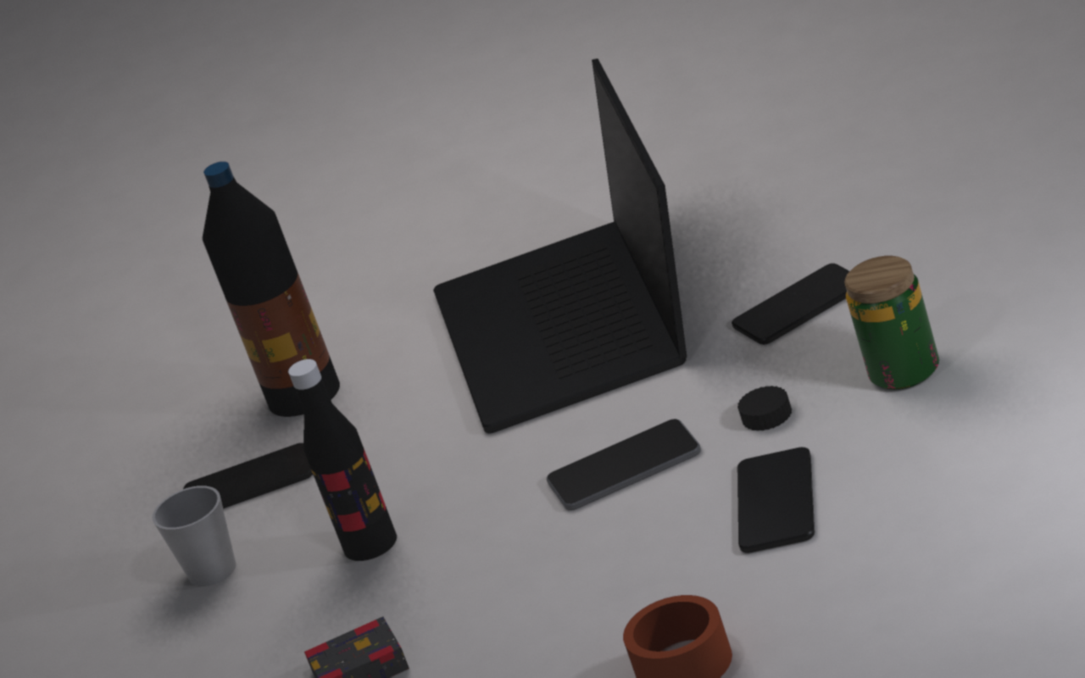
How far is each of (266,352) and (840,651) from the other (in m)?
0.906

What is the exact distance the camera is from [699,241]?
390.9 cm

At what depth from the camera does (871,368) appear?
3.522 meters

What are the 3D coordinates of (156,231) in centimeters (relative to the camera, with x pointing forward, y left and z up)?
(433.7, 50.3, 14.0)

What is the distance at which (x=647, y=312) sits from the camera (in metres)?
3.784

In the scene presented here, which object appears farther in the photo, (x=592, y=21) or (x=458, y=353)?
(x=592, y=21)

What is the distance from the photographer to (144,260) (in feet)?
14.033

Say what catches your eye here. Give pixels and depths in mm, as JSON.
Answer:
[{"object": "bottle", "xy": [263, 290], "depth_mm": 3751}, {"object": "jar", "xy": [891, 322], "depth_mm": 3474}]

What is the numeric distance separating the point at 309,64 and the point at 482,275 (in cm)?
77.7

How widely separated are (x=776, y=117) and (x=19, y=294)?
1.006m

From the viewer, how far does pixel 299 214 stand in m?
4.261

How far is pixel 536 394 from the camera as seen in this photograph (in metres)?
3.703

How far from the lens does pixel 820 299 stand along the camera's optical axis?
3.707 metres

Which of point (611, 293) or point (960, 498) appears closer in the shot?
point (960, 498)

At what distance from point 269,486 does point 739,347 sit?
0.546m

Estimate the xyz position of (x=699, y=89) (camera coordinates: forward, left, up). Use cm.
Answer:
(423.5, -20.0, 31.7)

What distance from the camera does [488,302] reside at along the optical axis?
3906 mm

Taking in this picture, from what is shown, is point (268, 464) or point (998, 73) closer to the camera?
point (268, 464)
